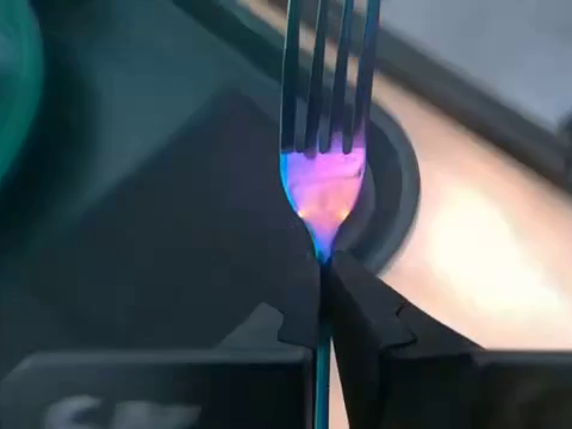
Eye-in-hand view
Does the napkin seen at 145,240 appear closer to the camera than point 312,215 in this picture?
No.

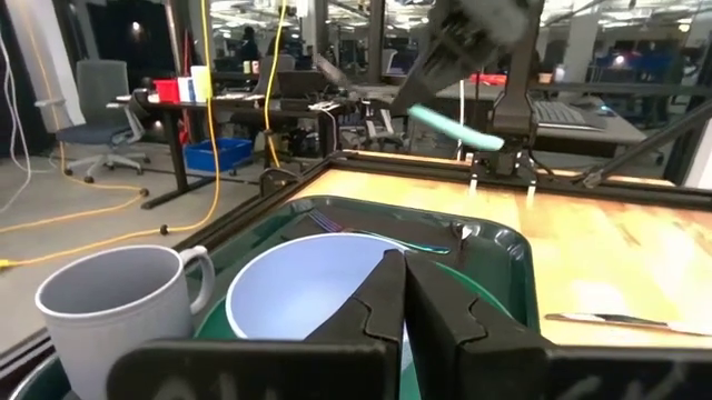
Does point 379,76 appear closer to the camera than the bowl seen at 306,291 in this picture?
No.

